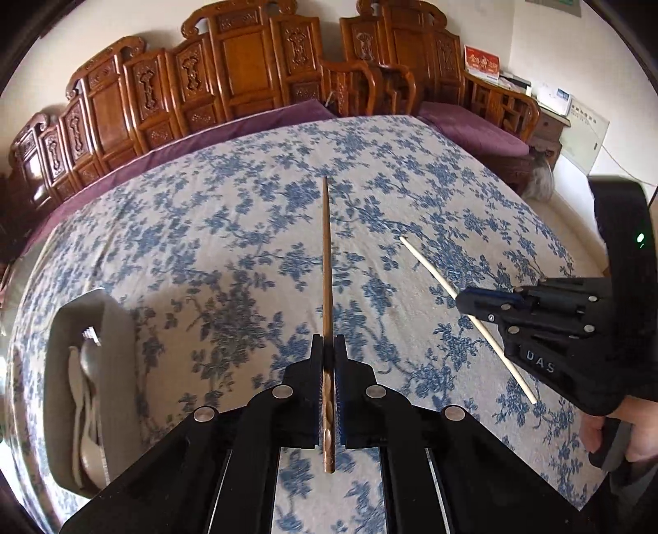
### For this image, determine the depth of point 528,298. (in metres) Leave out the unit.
0.139

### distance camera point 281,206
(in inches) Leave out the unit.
12.2

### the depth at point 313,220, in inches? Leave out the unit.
11.4

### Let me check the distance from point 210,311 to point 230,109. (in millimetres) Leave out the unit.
1063

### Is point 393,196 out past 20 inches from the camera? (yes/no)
No.

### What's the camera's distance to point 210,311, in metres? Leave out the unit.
0.224

